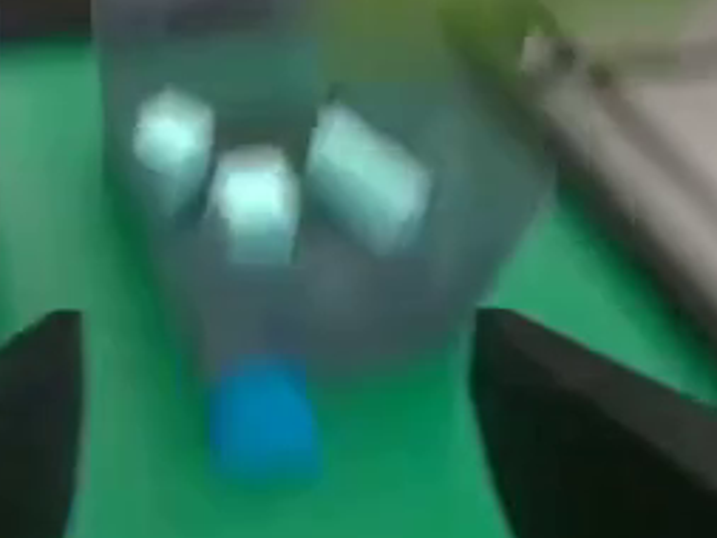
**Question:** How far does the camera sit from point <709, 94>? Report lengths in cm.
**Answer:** ~229.2 cm.

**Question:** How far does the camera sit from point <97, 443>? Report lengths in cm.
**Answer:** ~32.7 cm.

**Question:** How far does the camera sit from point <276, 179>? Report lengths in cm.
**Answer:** ~39.2 cm.

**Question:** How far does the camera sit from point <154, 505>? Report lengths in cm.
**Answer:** ~31.5 cm.

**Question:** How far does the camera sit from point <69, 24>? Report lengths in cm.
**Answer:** ~50.1 cm.

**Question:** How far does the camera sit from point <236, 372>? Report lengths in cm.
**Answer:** ~33.7 cm.

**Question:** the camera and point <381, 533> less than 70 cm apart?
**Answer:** Yes.

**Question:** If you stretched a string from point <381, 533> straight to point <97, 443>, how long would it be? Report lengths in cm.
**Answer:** ~10.4 cm.

